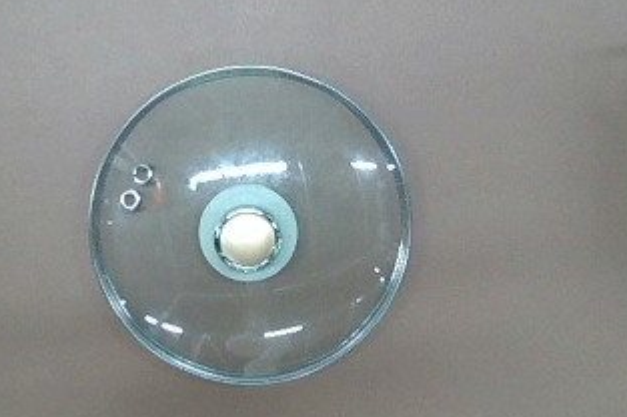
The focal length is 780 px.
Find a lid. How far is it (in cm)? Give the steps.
Pixel: (255, 221)
Edge pixels: (91, 225), (409, 225)
Span in the image = 409 - 91 = 318 px
Real span: about 23.8 cm
Depth = focal length * real span / span in the image = 780 * 23.8 / 318 = 58.4 cm
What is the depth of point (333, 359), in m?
0.585
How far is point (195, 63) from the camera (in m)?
0.572
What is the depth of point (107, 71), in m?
0.572
